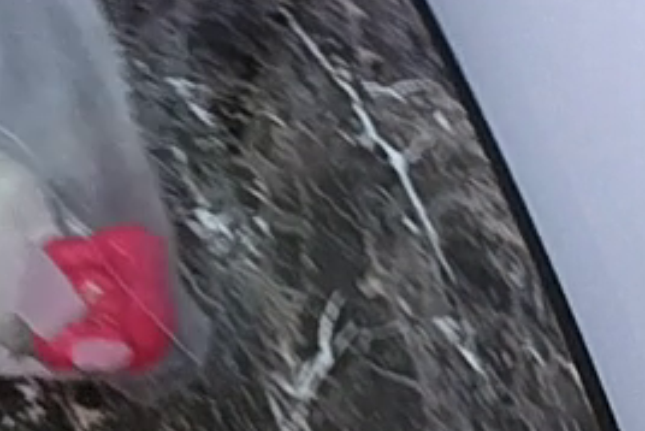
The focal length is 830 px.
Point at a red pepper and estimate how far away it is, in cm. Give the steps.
Location: (109, 302)
Endpoints: (104, 229), (104, 372)
Size in the image = 372 − 229 = 143 px
Real size ≈ 6.5 cm
Depth = focal length × real size ÷ size in the image = 830 × 6.5 ÷ 143 = 37.7 cm
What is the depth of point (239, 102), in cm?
58.3
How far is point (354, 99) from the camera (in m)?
0.62
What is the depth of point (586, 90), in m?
0.58
